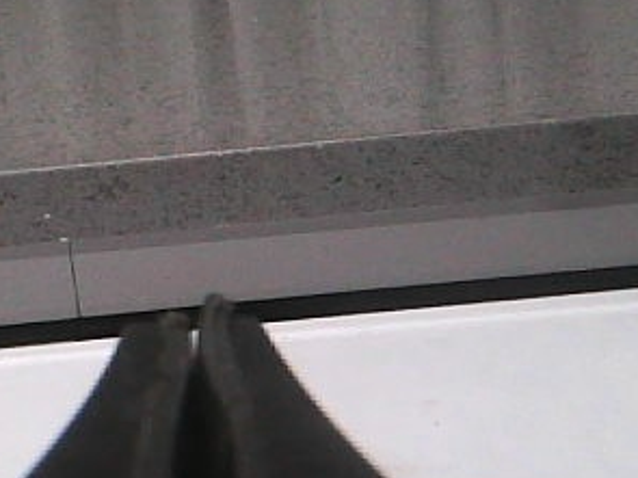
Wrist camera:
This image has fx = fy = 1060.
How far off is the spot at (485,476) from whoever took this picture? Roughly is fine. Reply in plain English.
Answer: Relative to the camera, the spot at (485,476) sits at a depth of 0.43 metres.
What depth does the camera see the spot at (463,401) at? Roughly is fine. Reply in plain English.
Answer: The distance from the camera to the spot at (463,401) is 0.47 metres.
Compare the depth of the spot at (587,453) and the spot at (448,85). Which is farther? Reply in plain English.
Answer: Comparing how far the spot at (587,453) and the spot at (448,85) are from the camera, the farther is the spot at (448,85).
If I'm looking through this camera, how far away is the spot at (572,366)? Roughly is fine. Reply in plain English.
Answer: The spot at (572,366) has a depth from the camera of 0.49 metres.
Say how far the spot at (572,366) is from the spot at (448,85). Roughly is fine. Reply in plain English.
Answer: The Euclidean distance from the spot at (572,366) to the spot at (448,85) measures 0.16 metres.
